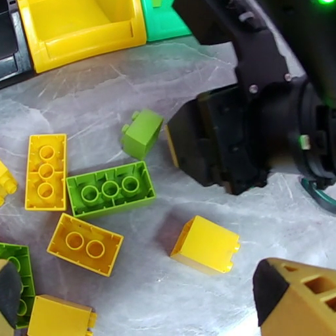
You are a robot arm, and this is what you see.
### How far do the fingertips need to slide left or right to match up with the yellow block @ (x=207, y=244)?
Right by 4.7 cm.

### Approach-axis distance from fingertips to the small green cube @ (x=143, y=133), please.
Approximately 14.2 cm.

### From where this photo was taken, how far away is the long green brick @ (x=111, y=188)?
Approximately 21.5 cm.

